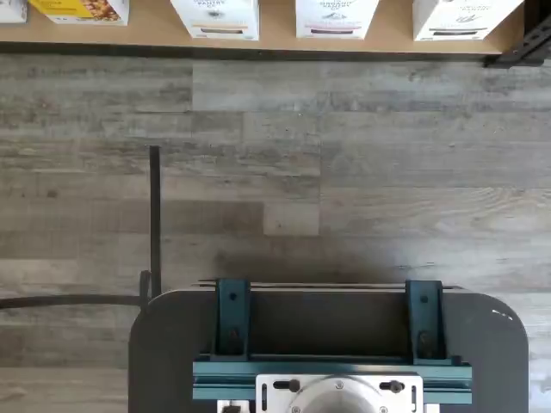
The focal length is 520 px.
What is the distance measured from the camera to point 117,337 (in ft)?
3.29

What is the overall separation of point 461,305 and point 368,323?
0.12 metres

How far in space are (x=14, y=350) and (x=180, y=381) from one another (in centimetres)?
52.3

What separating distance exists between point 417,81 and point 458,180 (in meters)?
0.20

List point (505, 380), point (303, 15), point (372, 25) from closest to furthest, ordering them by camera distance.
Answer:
point (505, 380) → point (303, 15) → point (372, 25)

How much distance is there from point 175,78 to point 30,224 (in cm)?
39.7

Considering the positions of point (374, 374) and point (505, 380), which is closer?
point (374, 374)

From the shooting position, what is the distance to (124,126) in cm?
100.3

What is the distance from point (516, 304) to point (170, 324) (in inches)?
26.20

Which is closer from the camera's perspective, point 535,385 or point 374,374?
point 374,374

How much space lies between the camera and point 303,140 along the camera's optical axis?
993mm

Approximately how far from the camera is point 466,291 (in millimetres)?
670

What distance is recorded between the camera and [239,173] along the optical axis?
99.6cm

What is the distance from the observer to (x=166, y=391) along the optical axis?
66.4cm

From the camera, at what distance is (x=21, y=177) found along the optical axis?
3.314 ft

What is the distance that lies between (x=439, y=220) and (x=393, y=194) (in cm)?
10.0

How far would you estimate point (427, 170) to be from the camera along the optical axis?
985 mm

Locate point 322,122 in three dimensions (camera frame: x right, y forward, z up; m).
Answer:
(0.076, 0.992, 0.179)

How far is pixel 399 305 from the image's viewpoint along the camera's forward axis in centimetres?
65.6

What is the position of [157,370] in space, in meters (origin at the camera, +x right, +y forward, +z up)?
(-0.159, 0.665, -0.196)

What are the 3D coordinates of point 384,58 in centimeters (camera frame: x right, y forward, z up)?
(18.7, 95.9, 29.1)

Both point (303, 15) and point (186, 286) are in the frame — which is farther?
point (186, 286)

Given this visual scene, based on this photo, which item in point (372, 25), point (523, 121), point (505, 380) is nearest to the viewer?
point (505, 380)
